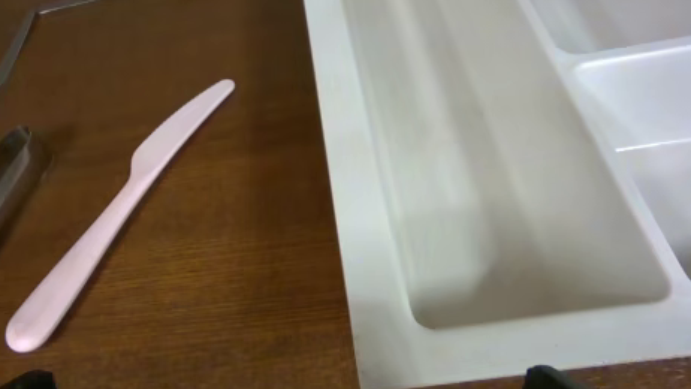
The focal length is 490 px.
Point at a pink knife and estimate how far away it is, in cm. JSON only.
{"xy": [33, 323], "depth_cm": 21.5}
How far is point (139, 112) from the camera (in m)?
0.281
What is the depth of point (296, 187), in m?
0.236
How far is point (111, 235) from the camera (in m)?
0.234
